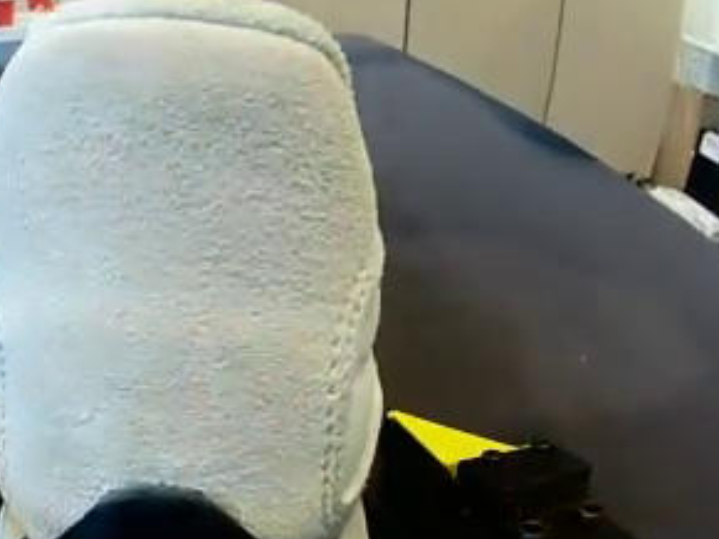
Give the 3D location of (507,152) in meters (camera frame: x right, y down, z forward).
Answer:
(0.132, -0.095, 0.432)

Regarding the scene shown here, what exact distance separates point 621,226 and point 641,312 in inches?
4.28

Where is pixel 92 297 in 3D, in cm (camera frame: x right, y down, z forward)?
(-2.8, 0.3, 5.0)

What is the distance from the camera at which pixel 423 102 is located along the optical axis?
0.54m

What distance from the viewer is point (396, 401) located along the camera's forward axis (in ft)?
0.57

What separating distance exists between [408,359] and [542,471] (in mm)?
117

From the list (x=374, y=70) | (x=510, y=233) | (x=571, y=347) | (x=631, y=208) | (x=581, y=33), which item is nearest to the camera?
(x=571, y=347)

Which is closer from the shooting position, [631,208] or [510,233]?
[510,233]

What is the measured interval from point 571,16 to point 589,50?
0.657ft

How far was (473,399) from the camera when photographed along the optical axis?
0.591 feet

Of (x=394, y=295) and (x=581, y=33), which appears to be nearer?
(x=394, y=295)

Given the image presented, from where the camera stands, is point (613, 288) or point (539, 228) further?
point (539, 228)

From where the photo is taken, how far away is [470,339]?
8.23 inches

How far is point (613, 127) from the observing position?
255.3 centimetres

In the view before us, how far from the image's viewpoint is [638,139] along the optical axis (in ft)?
8.58

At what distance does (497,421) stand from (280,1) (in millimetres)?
2218

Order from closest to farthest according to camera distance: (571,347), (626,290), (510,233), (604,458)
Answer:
(604,458), (571,347), (626,290), (510,233)

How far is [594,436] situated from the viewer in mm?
171

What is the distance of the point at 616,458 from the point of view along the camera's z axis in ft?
0.53

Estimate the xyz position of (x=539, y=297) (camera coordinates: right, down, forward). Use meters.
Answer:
(0.088, 0.015, 0.243)

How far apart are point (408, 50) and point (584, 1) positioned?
0.97 metres

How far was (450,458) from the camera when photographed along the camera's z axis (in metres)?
0.09

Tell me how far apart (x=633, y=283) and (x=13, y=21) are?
2005 mm
